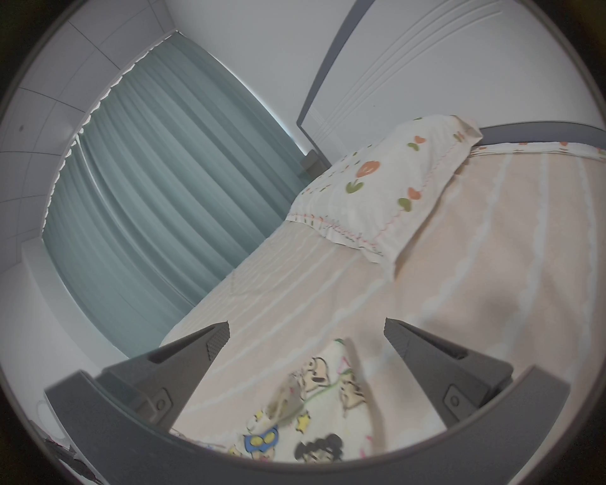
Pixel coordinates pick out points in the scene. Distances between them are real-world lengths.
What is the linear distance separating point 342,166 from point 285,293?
0.503 meters

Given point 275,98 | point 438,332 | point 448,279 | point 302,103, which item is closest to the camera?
point 438,332

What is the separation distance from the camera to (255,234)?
1.326m

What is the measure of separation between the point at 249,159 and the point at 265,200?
1.195ft

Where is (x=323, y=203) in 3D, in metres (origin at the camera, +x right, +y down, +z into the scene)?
(0.049, -0.091, 0.369)

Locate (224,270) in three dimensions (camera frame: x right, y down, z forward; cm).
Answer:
(-67.2, 23.8, 131.9)

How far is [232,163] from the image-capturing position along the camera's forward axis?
3.834ft

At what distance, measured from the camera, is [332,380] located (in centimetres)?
12.8

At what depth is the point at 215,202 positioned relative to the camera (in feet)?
3.897

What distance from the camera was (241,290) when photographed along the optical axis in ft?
1.885

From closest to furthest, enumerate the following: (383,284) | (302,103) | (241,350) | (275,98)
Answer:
1. (383,284)
2. (241,350)
3. (302,103)
4. (275,98)

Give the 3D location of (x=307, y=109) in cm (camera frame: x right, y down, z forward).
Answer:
(2.7, -70.3, 71.3)

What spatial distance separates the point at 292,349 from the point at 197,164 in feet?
4.708

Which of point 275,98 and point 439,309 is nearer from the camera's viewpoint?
point 439,309

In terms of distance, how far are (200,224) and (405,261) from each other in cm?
139.9

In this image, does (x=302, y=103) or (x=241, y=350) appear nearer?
(x=241, y=350)

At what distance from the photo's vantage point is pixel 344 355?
0.137m

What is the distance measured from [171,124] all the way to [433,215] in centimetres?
176.3

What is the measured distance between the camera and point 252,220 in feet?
4.252

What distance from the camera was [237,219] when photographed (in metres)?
1.263

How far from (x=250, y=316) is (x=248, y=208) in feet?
3.475

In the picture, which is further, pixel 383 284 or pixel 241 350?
pixel 241 350

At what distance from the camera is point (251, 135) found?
45.52 inches
